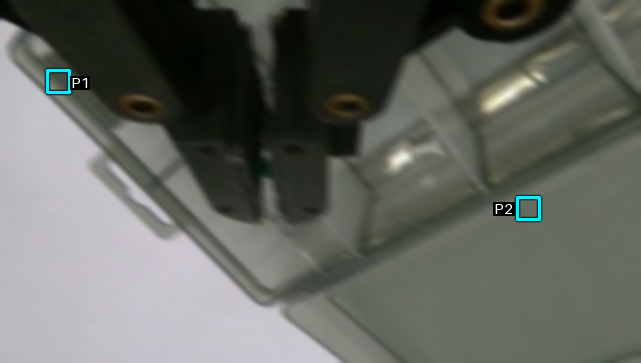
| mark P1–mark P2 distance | 7.0 inches |
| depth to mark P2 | 7.5 inches |
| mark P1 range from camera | 6.6 inches |
